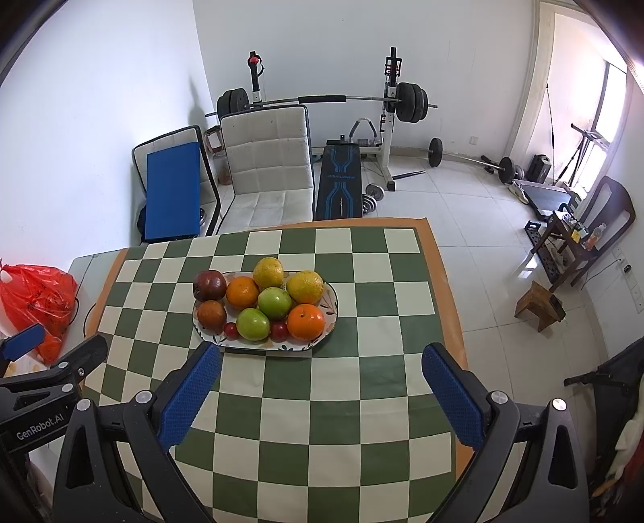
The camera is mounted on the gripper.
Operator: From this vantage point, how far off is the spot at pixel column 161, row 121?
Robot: 107.0 cm
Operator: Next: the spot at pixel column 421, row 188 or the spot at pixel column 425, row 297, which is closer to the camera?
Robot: the spot at pixel column 425, row 297
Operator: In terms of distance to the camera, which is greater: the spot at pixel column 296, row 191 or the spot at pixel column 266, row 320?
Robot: the spot at pixel column 296, row 191
